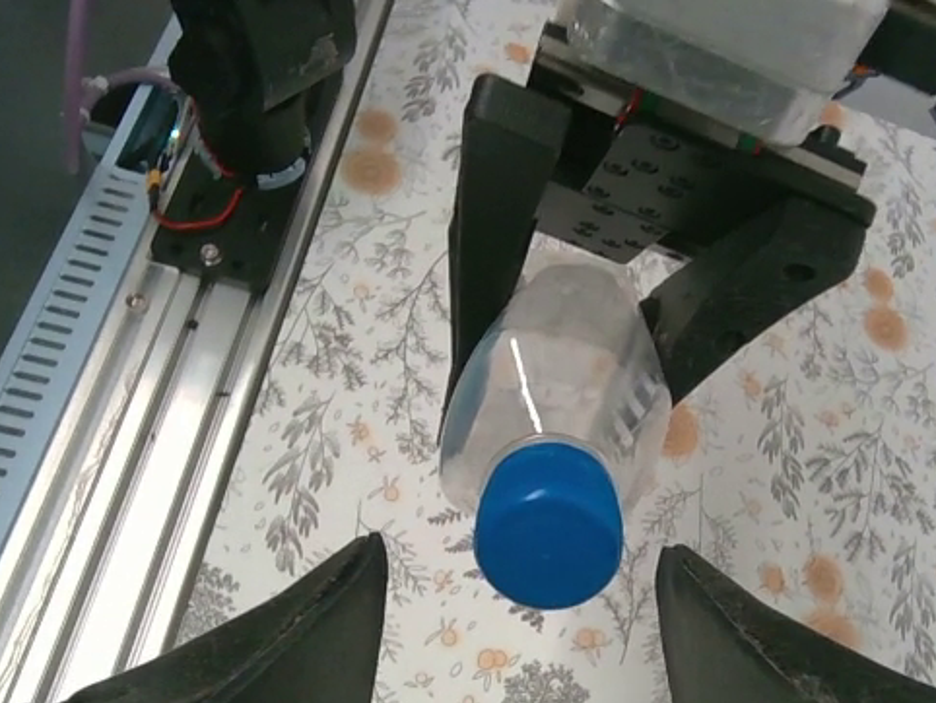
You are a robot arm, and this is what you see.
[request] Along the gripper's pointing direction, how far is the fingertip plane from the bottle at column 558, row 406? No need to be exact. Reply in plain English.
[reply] Approximately 0.04 metres.
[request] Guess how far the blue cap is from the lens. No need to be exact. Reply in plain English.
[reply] Estimated at 0.15 metres.
